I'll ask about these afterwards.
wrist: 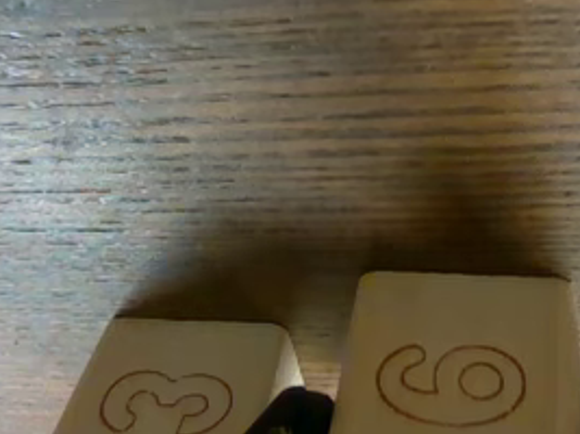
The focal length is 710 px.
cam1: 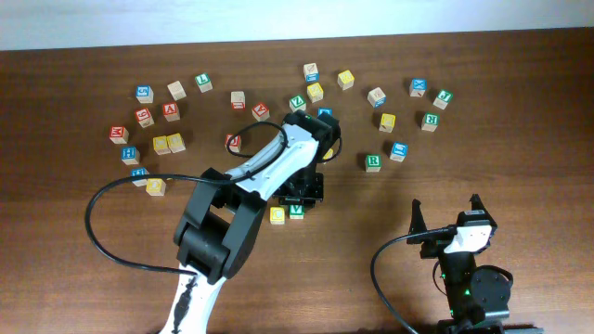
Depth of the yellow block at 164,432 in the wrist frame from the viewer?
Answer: Somewhere near 0.102 m.
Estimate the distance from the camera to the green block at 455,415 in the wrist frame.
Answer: The camera is 0.077 m from the green block at 455,415 in the wrist frame.
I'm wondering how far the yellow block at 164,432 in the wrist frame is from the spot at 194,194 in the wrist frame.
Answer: Around 0.033 m, point to point.
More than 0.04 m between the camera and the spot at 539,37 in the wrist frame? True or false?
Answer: True
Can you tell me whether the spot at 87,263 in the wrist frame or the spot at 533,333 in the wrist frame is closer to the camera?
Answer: The spot at 533,333 in the wrist frame is closer to the camera.
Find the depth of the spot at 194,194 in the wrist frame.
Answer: 0.099 m, roughly.
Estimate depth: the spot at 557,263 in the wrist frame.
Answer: It's roughly 0.092 m from the lens.
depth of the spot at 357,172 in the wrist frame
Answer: Around 0.089 m.
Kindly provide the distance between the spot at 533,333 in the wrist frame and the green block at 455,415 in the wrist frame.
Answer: Around 0.015 m, point to point.
